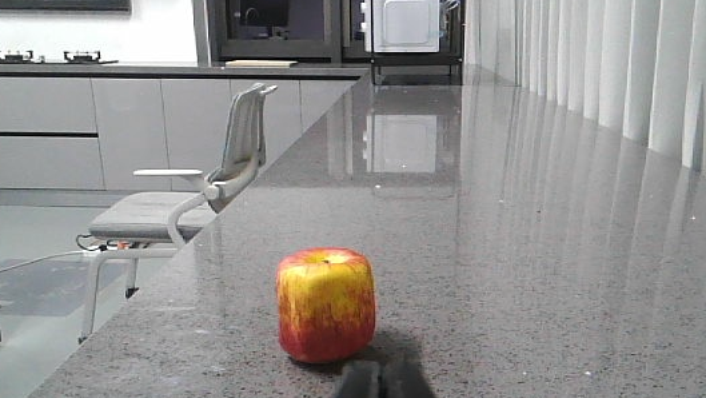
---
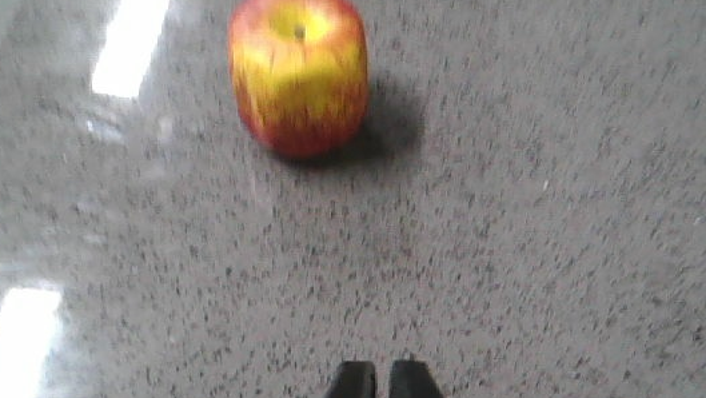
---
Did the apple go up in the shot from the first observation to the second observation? yes
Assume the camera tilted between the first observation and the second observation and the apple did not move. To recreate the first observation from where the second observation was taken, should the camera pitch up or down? up
